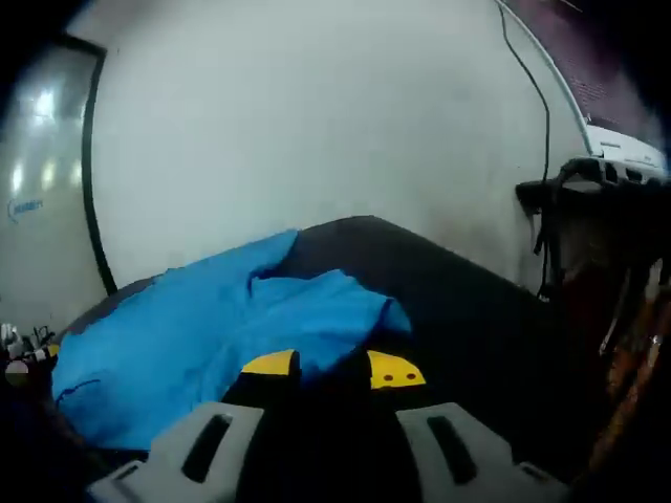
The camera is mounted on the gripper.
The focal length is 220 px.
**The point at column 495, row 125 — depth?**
60.6cm, roughly.

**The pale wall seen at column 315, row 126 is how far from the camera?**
61.0cm or so.

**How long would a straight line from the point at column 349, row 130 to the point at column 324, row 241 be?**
About 40.1cm apart.

